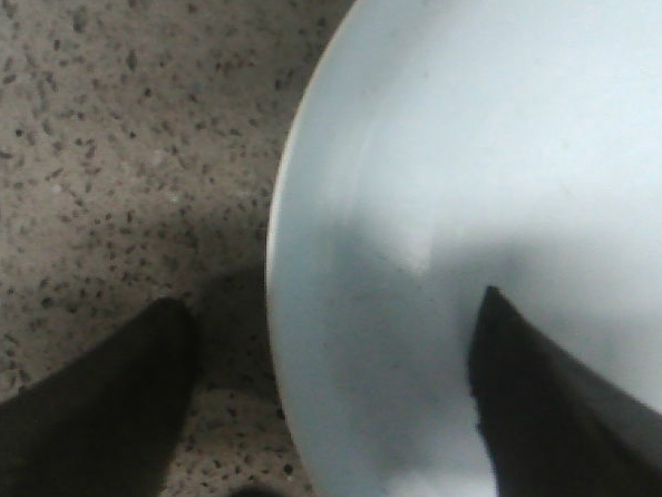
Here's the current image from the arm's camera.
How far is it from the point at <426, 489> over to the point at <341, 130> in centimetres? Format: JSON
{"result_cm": 8.4}
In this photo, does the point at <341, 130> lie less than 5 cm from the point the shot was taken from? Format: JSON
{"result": false}
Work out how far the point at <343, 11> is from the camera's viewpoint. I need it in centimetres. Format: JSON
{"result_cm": 11.9}
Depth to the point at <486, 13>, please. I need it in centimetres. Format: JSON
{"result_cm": 11.7}
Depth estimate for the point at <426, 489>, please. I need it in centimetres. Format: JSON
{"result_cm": 13.0}
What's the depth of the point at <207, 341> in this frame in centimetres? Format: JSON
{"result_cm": 12.8}
